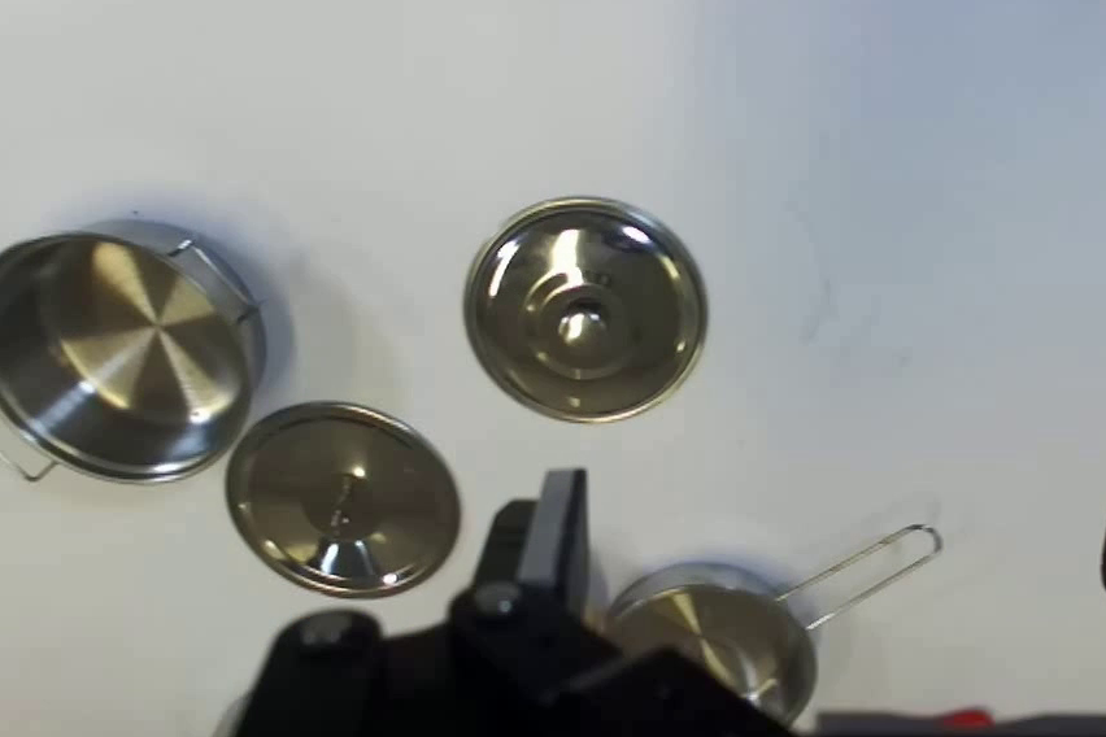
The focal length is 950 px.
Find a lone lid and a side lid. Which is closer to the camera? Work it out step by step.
Lone lid: at (586, 312), depth ≈ 35.8 cm
Side lid: at (343, 500), depth ≈ 40.1 cm
Compare the depths: 35.8 < 40.1
Closer: lone lid
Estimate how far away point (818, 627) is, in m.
0.411
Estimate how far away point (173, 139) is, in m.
0.343
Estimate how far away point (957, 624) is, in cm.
40.5
